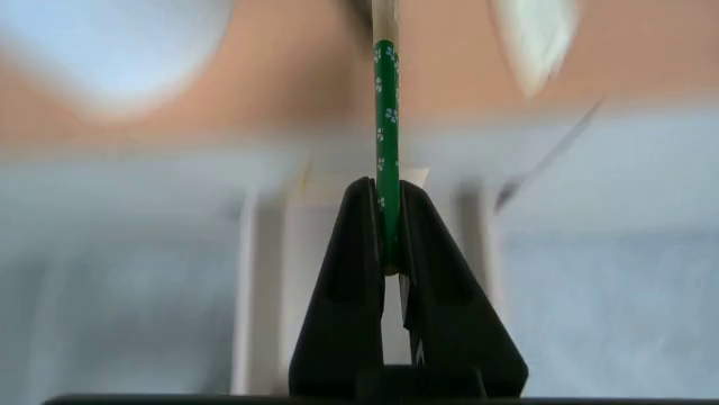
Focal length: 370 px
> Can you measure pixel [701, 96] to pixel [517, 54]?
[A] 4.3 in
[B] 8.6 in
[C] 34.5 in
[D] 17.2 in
[A]
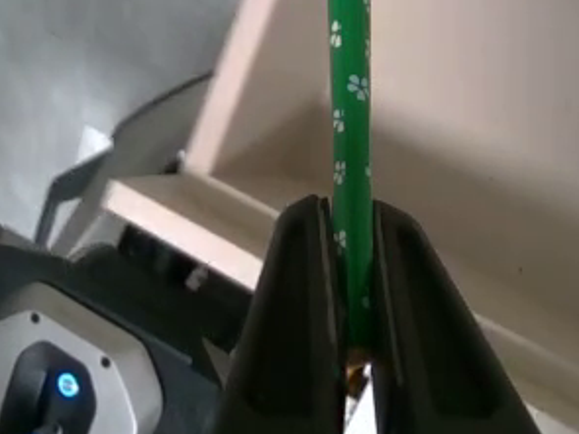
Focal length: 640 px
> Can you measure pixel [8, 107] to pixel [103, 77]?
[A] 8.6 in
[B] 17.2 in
[A]
